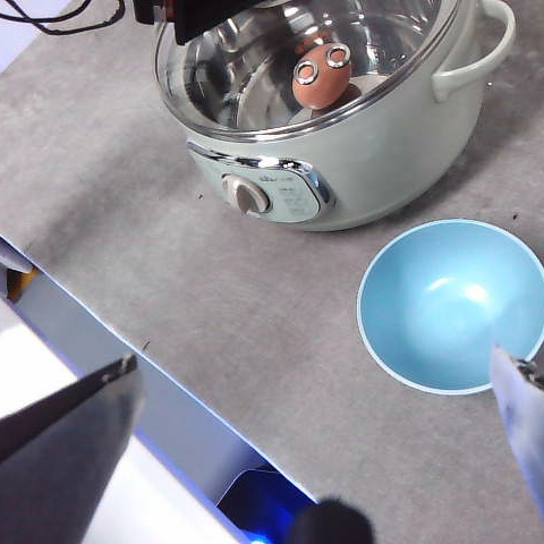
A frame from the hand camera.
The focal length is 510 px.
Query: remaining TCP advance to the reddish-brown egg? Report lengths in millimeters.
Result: 328
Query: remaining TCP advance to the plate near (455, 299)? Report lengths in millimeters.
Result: 224
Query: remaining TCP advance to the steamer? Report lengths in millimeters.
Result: 225
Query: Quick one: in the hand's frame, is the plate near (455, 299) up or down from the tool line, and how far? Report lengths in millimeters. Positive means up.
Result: -82
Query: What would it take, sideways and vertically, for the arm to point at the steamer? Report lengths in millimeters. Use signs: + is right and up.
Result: +10, +26
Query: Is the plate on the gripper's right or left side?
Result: right
